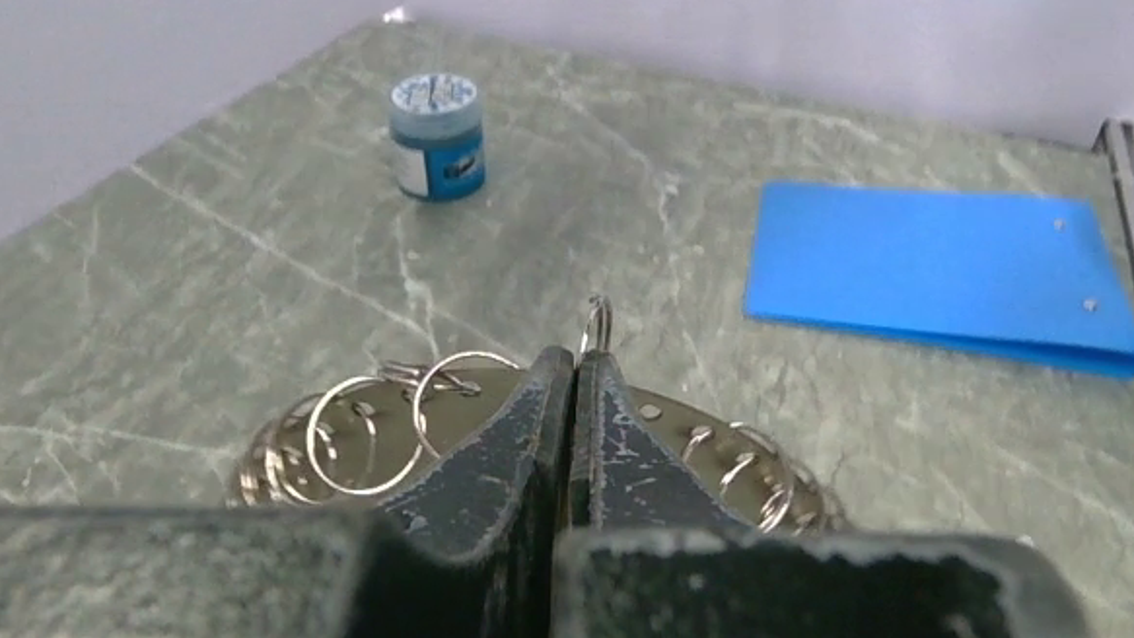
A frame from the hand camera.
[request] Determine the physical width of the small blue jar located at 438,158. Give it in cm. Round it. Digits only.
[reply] 6
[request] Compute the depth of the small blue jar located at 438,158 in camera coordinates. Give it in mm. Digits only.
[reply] 583
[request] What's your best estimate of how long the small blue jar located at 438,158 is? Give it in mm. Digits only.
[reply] 89
